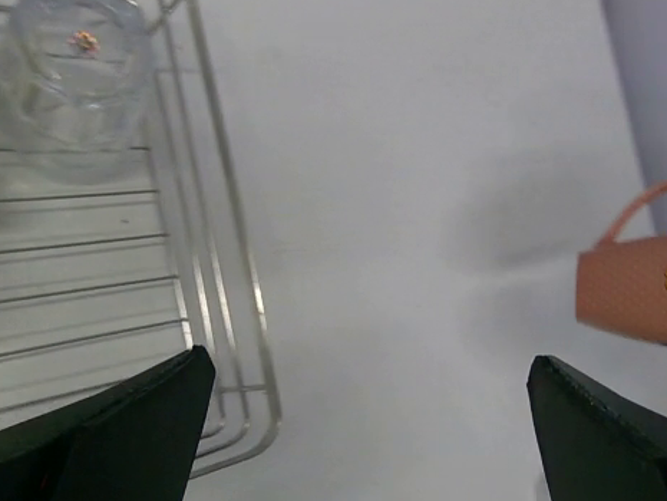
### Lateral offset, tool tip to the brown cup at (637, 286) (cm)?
16cm to the right

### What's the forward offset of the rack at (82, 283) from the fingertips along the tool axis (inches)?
6in

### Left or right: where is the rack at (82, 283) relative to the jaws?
left

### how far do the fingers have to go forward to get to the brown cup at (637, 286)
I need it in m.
0.15m

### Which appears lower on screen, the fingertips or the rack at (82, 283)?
the fingertips

